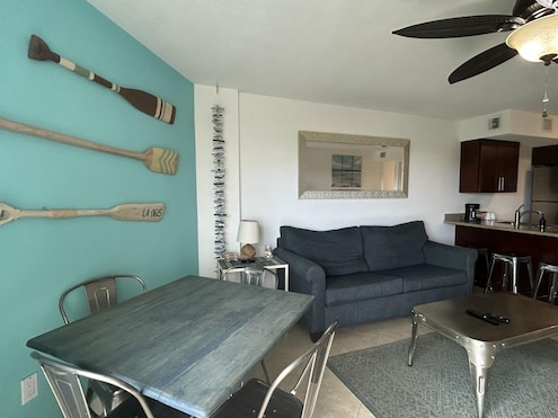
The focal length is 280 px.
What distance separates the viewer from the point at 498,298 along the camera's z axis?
2236mm

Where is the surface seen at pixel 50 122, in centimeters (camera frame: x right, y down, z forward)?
(-110, -42, 142)

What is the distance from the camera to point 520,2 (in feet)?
4.03

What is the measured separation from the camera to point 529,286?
3401 mm

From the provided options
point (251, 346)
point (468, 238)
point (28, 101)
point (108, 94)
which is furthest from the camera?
point (468, 238)

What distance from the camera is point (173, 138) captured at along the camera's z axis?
2463 mm

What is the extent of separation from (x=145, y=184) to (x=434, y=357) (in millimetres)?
2600

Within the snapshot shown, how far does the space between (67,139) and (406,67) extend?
8.05ft

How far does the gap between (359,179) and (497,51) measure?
7.03 feet

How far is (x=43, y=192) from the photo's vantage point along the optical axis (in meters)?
1.39

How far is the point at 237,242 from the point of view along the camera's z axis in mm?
3052

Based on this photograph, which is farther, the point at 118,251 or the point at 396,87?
the point at 396,87

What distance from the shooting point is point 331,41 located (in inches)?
77.1

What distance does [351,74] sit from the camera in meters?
2.53

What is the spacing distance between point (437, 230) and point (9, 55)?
15.1 ft

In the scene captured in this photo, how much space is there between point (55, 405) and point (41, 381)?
19cm

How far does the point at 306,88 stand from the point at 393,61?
910 mm

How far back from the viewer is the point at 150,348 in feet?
3.58

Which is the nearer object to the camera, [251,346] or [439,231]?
[251,346]

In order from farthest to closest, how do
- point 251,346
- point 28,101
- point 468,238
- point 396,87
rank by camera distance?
1. point 468,238
2. point 396,87
3. point 28,101
4. point 251,346

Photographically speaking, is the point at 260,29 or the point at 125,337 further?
the point at 260,29

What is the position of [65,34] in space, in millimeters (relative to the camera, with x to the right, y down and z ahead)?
(-1088, -895, 1506)

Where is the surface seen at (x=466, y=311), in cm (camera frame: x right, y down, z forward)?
(135, 74, 198)
